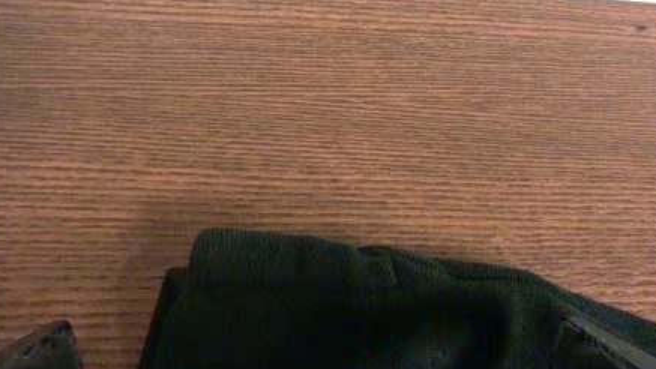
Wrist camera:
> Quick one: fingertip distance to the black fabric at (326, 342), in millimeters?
13mm
